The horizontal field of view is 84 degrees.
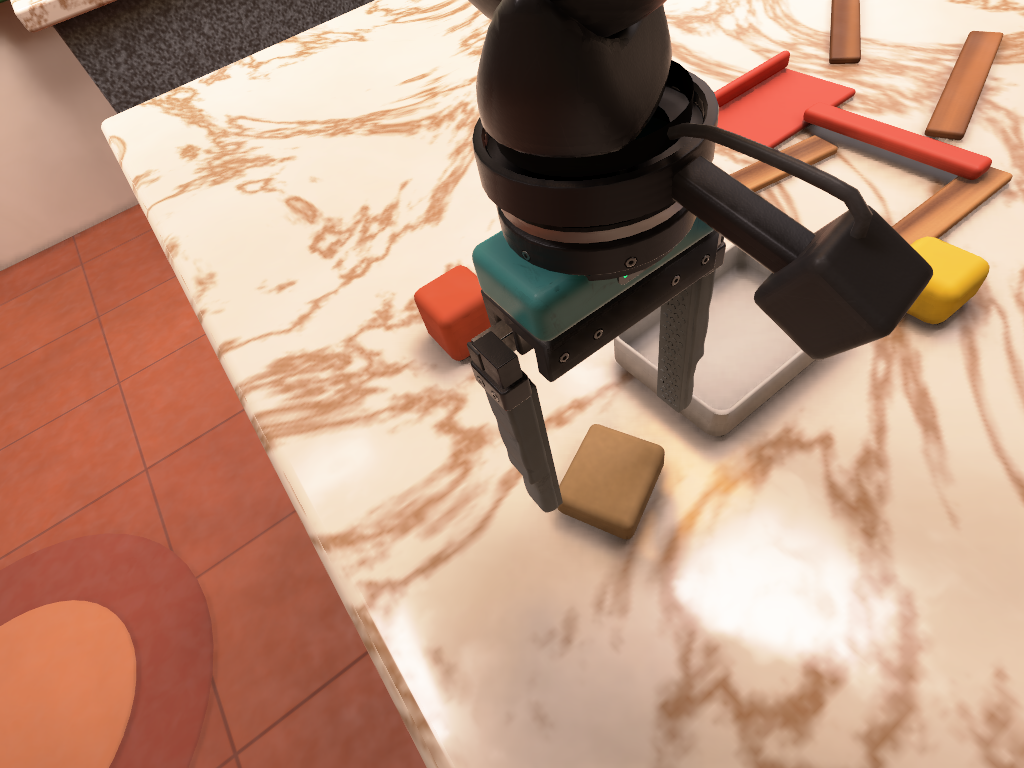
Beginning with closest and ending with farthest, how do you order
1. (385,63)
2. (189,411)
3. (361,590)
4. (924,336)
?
(361,590) < (924,336) < (385,63) < (189,411)

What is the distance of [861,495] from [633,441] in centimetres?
13.2

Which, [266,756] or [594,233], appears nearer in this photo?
[594,233]

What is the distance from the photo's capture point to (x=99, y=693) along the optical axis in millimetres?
1220

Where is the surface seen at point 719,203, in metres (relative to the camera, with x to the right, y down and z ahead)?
(0.051, -0.045, 0.140)

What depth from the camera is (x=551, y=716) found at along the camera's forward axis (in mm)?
287

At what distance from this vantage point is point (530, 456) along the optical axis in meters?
0.239

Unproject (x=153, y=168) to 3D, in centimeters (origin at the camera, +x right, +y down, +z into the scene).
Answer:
(-47.1, -28.3, 74.3)

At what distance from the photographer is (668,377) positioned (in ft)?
0.967

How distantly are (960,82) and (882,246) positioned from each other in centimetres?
60.1

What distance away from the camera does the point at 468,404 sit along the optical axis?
1.367 ft

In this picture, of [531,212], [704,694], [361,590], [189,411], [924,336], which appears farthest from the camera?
[189,411]

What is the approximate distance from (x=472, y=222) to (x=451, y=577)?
0.346 meters

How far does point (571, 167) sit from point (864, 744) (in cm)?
28.8

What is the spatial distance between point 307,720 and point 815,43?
4.535 ft

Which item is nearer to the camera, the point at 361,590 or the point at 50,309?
the point at 361,590

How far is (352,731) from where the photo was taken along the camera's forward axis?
1097 millimetres

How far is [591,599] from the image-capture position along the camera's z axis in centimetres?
31.8

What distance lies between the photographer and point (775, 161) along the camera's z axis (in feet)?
0.409

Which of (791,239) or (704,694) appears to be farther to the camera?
(704,694)

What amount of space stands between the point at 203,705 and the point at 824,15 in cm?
158.3

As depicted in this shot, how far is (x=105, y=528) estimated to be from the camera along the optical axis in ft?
4.888

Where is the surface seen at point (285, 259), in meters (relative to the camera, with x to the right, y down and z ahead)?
(-0.227, -0.125, 0.568)
